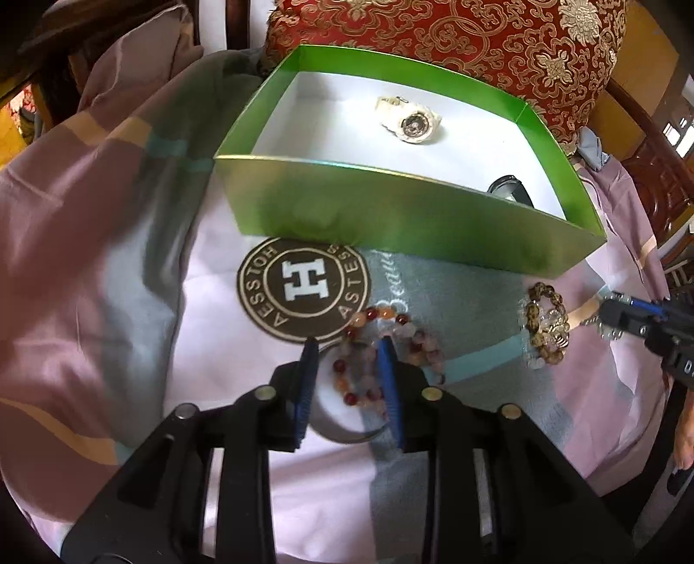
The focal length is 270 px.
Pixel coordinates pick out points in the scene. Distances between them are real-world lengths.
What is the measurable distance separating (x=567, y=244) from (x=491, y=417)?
5.98 inches

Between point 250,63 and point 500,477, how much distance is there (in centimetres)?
39.3

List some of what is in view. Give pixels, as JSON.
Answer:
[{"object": "red-and-pink bead bracelet", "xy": [416, 348]}, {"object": "metal bangle", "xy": [348, 427]}]

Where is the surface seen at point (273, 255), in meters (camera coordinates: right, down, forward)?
(-0.047, -0.013, 0.166)

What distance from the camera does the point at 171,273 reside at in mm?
140

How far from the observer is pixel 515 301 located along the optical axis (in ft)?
0.575

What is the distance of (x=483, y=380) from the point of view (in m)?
0.145

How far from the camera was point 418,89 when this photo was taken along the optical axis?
0.769ft

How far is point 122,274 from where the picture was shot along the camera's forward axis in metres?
0.117

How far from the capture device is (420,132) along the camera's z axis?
0.226 meters

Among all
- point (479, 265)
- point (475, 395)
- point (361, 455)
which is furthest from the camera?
point (479, 265)

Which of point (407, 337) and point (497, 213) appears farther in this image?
point (407, 337)

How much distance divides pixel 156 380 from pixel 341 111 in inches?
11.48

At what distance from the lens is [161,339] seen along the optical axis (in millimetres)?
125

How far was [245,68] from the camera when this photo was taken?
0.736 feet

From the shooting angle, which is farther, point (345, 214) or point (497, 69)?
point (497, 69)

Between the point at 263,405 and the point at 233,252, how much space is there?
0.382 feet

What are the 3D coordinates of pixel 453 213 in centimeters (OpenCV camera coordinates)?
(5.9, -3.4, 13.6)
